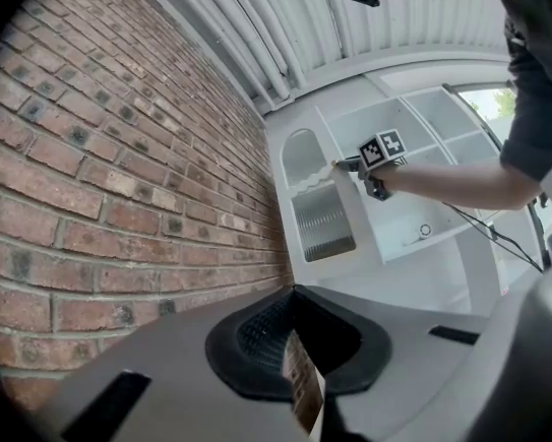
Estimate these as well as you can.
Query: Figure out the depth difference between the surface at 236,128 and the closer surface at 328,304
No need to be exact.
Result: Roughly 653 mm.
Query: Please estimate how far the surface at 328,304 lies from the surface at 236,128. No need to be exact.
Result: Best guess: 877 mm.
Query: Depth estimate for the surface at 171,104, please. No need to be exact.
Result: About 366 mm from the camera.
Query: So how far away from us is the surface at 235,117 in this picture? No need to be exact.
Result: The depth is 754 mm.
